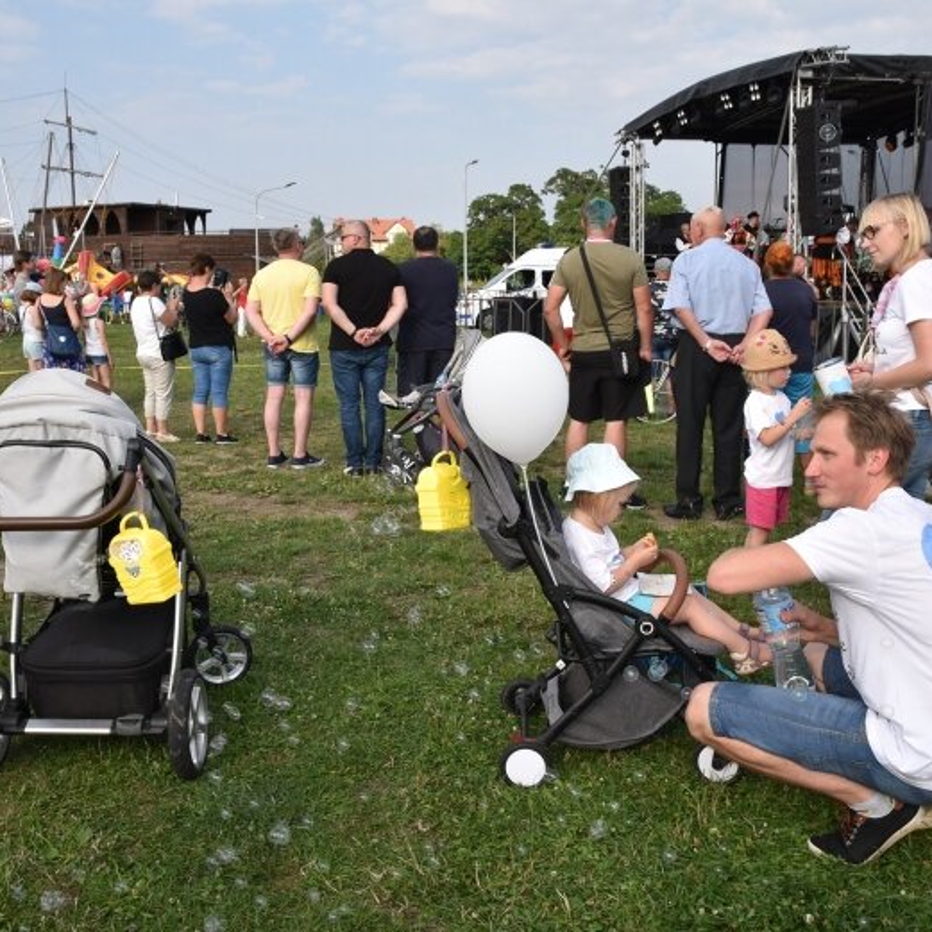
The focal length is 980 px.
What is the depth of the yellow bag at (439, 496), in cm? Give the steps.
Endpoints: (441, 450), (453, 531)
Real size ≈ 25.8 cm
Size in pixels = √((453 − 441)² + (531 − 450)²) = 82 px
Depth = focal length × real size ÷ size in pixels = 980 × 25.8 ÷ 82 = 308.3 cm
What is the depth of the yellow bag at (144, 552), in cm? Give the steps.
Endpoints: (122, 517), (164, 602)
Real size ≈ 27.1 cm
Size in pixels = √((164 − 122)² + (602 − 517)²) = 95 px
Depth = focal length × real size ÷ size in pixels = 980 × 27.1 ÷ 95 = 279.6 cm
